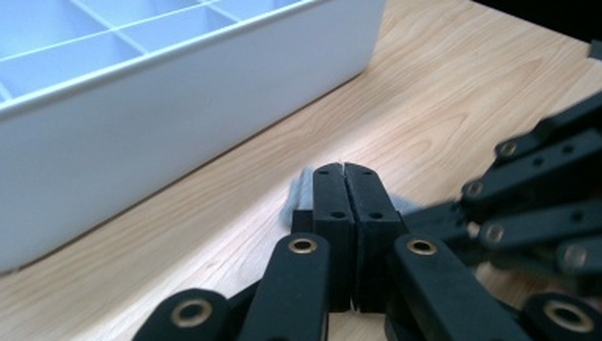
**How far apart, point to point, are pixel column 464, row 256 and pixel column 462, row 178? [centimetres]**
Approximately 12.4 centimetres.

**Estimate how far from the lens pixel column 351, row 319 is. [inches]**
Approximately 5.8 inches.

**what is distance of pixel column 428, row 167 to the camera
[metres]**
Approximately 0.214 metres.

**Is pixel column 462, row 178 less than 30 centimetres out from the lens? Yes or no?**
Yes.

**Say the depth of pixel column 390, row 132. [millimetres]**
Approximately 234 millimetres.

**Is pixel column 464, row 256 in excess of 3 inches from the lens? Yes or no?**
Yes.

